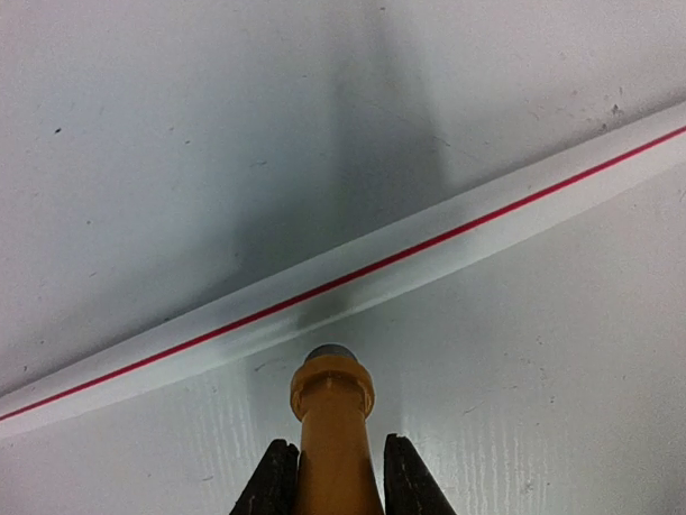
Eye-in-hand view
The camera sees the yellow-orange faucet at pixel (x=330, y=441) at a depth of 8.7 cm.
The camera sees the point at (x=153, y=175) at a depth of 17.3 cm.
For the point at (x=368, y=399) versus the point at (x=97, y=388), the deeper object is the point at (x=97, y=388).
As far as I can tell, the point at (x=495, y=321) is 15.0 cm from the camera.
